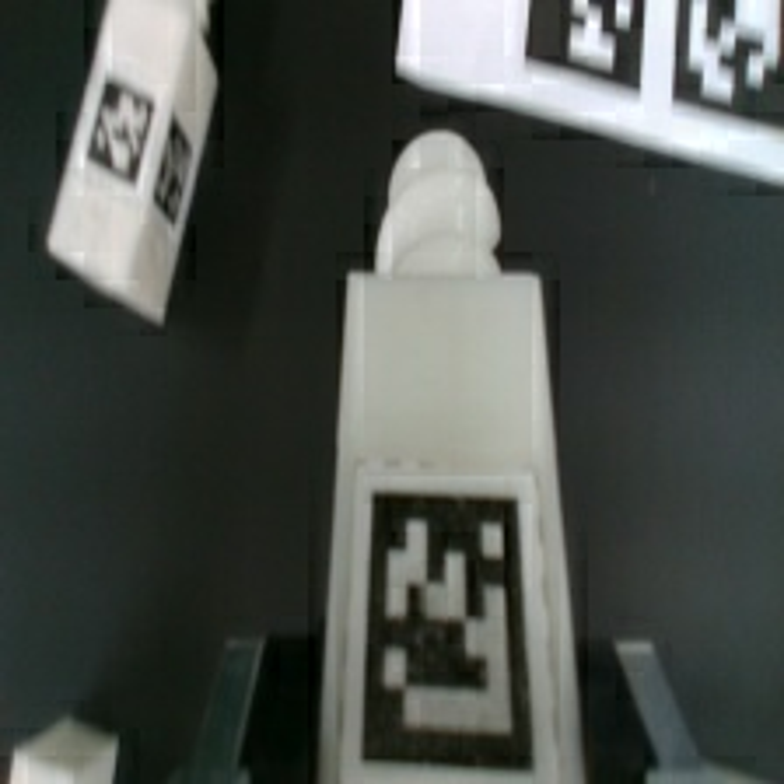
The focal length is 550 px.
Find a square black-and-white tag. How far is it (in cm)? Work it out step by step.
Position in the image: (124, 120)
Opposite edges: (94, 123), (145, 136)
Apparent size = √((145 - 94)² + (136 - 123)²) = 53 px
Actual size ≈ 1.8 cm
Depth = focal length · actual size / apparent size = 550 · 1.8 / 53 = 18.7 cm
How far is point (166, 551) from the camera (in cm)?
21.6
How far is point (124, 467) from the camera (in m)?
0.219
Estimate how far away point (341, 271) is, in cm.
22.5
